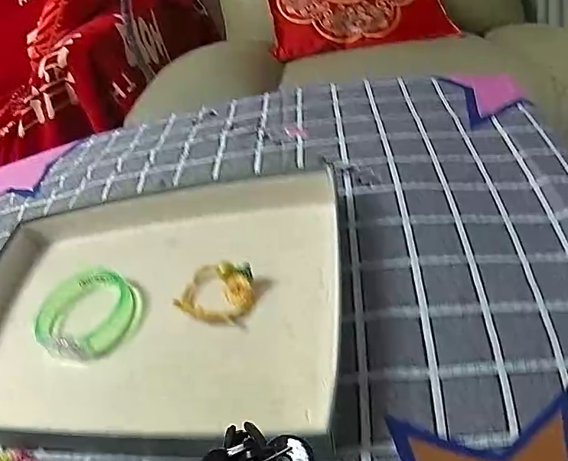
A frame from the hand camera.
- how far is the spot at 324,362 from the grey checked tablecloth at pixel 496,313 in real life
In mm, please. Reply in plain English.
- My estimate is 111 millimeters.
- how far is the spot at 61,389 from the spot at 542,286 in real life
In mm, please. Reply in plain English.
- My estimate is 324 millimeters.
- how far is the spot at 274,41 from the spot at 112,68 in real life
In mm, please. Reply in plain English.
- My estimate is 373 millimeters.
